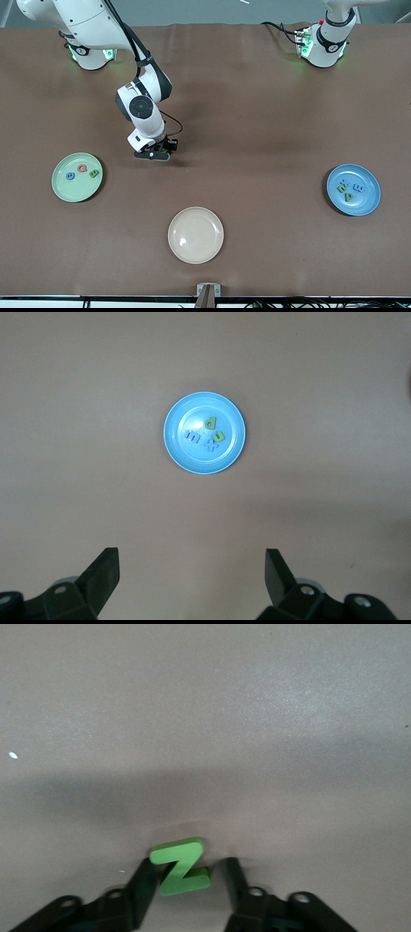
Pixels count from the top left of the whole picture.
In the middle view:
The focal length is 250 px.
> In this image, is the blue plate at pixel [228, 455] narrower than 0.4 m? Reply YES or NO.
YES.
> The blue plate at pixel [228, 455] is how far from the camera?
About 24.3 in.
